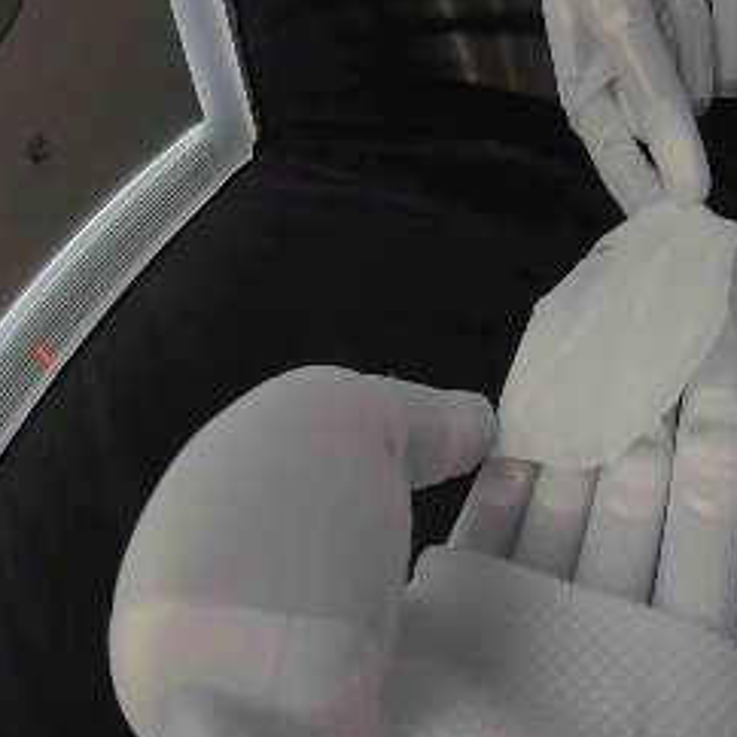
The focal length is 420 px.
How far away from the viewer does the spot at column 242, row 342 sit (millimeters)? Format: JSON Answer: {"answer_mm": 968}
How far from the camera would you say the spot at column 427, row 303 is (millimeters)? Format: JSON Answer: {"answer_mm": 884}
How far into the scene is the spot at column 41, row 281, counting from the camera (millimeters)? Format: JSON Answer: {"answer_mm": 1020}
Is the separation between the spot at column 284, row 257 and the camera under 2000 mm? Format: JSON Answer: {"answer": true}
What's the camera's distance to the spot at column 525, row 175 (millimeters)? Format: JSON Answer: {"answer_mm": 989}
